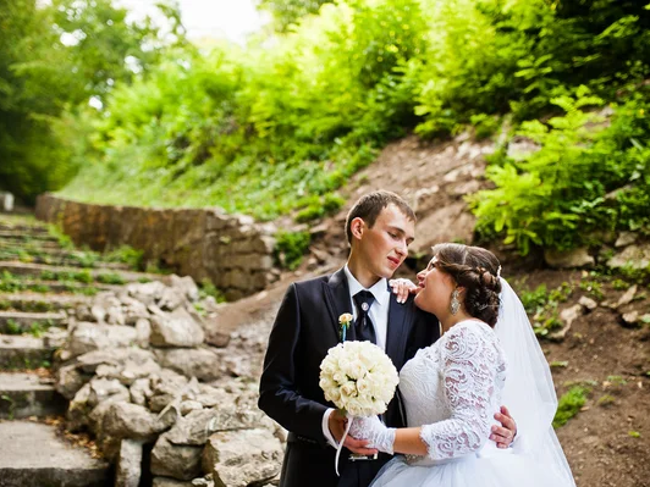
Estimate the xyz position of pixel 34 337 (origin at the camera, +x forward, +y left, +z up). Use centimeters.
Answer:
(660, 323, -105)

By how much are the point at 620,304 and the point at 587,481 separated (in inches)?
65.1

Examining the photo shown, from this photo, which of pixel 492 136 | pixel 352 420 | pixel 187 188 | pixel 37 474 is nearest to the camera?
pixel 352 420

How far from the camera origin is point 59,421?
530 centimetres

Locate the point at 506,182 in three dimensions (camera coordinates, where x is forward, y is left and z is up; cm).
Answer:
(546, -167, 56)

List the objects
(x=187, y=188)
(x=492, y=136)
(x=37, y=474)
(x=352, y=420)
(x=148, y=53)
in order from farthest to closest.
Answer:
(x=148, y=53) → (x=187, y=188) → (x=492, y=136) → (x=37, y=474) → (x=352, y=420)

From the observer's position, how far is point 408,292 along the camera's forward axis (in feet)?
7.85

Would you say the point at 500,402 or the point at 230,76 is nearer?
the point at 500,402

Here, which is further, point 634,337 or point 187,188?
point 187,188

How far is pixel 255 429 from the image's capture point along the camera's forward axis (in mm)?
4159

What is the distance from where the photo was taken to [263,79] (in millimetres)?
11107

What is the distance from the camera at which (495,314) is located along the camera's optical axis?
89.8 inches

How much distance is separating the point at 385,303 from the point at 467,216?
4.15 metres

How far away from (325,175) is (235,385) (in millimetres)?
4255

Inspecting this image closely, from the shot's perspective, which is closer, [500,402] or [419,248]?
[500,402]

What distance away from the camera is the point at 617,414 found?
387 cm

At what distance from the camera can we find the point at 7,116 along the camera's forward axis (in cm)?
2187

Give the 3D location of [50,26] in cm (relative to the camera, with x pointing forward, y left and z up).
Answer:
(1933, 894, 708)

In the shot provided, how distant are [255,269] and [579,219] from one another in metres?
4.52

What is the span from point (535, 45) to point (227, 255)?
5.04 m

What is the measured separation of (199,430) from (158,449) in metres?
0.32

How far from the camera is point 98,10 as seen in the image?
2190 cm

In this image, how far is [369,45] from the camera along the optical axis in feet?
31.1
